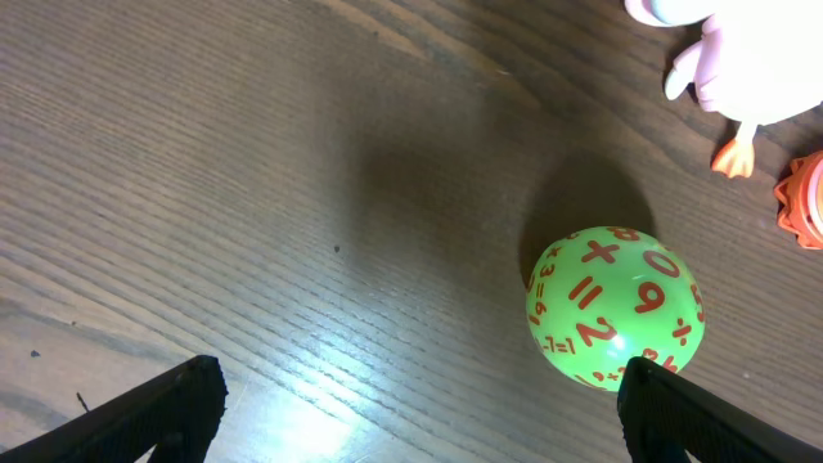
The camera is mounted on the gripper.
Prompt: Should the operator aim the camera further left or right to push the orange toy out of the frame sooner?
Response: Left.

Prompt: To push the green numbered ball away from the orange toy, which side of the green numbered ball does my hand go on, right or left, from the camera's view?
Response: Right.

